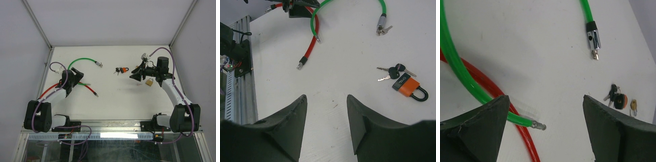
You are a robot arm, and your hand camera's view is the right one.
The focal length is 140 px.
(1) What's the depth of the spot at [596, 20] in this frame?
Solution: Approximately 32.9 cm.
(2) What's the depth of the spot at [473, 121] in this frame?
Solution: Approximately 7.9 cm.
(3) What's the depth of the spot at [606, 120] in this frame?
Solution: Approximately 9.0 cm.
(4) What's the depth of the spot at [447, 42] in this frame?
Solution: Approximately 13.2 cm.
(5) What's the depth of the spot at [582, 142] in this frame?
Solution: Approximately 32.7 cm.
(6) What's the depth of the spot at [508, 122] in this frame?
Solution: Approximately 20.1 cm.
